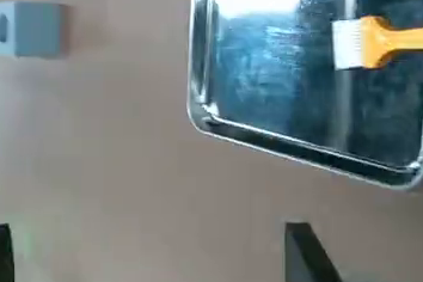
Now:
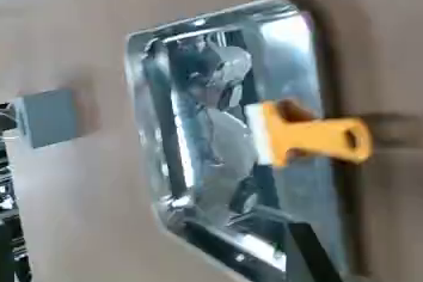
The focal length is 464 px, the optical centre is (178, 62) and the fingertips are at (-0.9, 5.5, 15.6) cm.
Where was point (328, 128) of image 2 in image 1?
out of view
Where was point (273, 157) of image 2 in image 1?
[363, 60]
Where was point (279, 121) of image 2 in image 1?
[380, 30]
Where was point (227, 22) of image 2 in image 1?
out of view
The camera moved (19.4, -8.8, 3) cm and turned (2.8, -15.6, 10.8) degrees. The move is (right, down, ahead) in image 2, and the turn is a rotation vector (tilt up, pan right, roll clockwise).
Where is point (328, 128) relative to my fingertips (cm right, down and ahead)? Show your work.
Same point in image 1: out of view, so can't triangulate
Estimated depth ≈ 23.4 cm
Right of the camera = (x - centre x) × depth / focal length = (328 - 178) × 23.4 / 464 = 7.6 cm
Down from the camera = (y - centre y) × depth / focal length = (128 - 62) × 23.4 / 464 = 3.3 cm
Offset = (right, down, depth) - fingertips = (7.6, 3.3, 23.4) - (-0.9, 5.5, 15.6) = (8.5, -2.2, 7.8) cm
If I closed now, would that point be between the fingertips? no
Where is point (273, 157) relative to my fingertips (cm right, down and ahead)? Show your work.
Same point in image 1: (363, 60)
Lens distortion: small
Corrected for the turn = (363, 60) rotated by (-2.8, 15.6, -10.8) degrees = (529, 31)
Shift in x = 529 - 273 = 256 px
Pixels from centre = 529 - 178 = 351 px
Depth = (focal length × move right - pixels from centre × move ahead) / shift = (464 × 19.4 - 351 × 3) / 256 = (9001.6 - 1053) / 256 = 7948.6 / 256 = 31.0 cm
Right of the camera = (x - centre x) × depth / focal length = (273 - 178) × 31.0 / 464 = 6.3 cm
Down from the camera = (y - centre y) × depth / focal length = (157 - 62) × 31.0 / 464 = 6.3 cm
Offset = (right, down, depth) - fingertips = (6.3, 6.3, 31.0) - (-0.9, 5.5, 15.6) = (7.2, 0.8, 15.4) cm
If I closed now, would that point be between the fingertips? no
